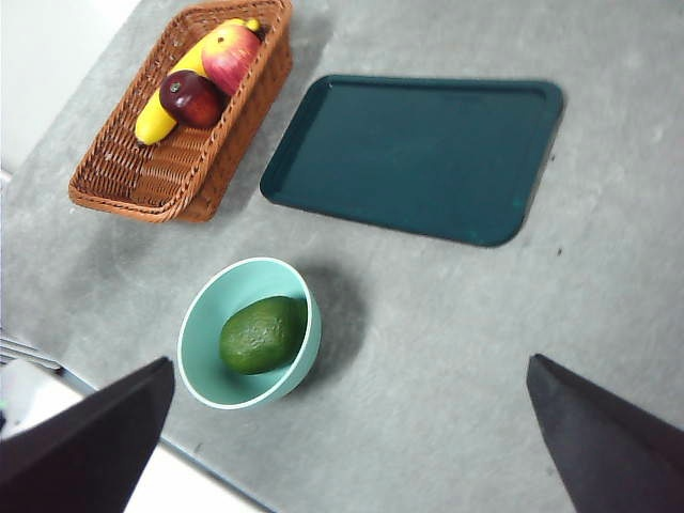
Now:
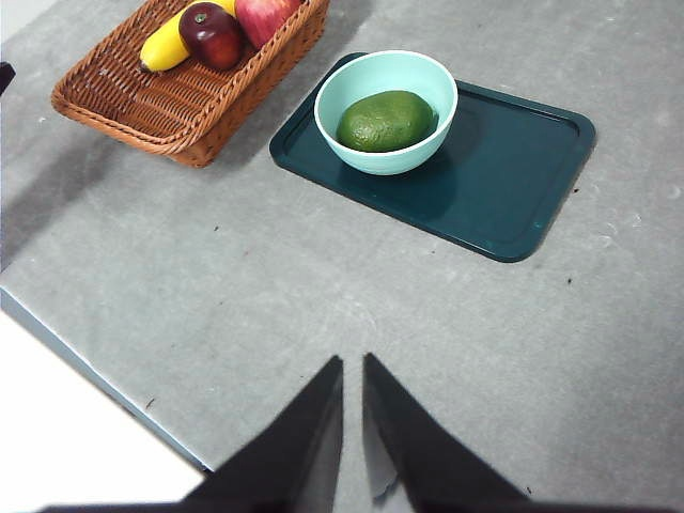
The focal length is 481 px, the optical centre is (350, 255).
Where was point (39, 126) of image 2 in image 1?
[71, 217]
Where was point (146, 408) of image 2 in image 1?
[195, 453]
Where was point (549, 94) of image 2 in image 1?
[513, 66]
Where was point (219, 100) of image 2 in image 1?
[202, 160]
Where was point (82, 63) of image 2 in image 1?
[88, 155]
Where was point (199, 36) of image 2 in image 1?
[178, 104]
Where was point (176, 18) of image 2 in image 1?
[157, 92]
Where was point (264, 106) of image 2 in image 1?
[251, 149]
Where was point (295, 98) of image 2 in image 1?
[277, 135]
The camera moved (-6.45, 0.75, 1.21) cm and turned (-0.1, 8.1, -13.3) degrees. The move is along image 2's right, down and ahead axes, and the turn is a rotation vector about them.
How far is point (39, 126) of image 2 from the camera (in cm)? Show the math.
Same point in image 1: (71, 217)
Lens distortion: small
With the camera's turn undone = (71, 217) rotated by (0.1, -8.1, 13.3) degrees = (-9, 135)
Parallax in x = -9 - 39 = -48 px
Pixels from centre = -9 - 350 = -359 px
Depth = (focal length · move right - pixels from centre · move ahead) / parallax = (481 · (-6.45) - (-359) · 1.21) / (-48) = (-3102.45 - (-434.39)) / (-48) = -2668.06 / (-48) = 55.6 cm
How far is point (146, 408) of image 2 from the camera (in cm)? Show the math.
Same point in image 1: (195, 453)
Lens distortion: small
With the camera's turn undone = (195, 453) rotated by (0.1, -8.1, 13.3) degrees = (71, 413)
Parallax in x = 71 - 146 = -75 px
Pixels from centre = 71 - 350 = -279 px
Depth = (focal length · move right - pixels from centre · move ahead) / parallax = (481 · (-6.45) - (-279) · 1.21) / (-75) = (-3102.45 - (-337.59)) / (-75) = -2764.86 / (-75) = 36.9 cm
